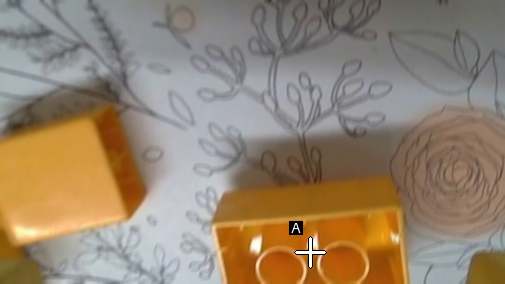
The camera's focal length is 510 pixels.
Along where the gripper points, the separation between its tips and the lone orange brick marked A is four centimetres.
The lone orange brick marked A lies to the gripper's right.
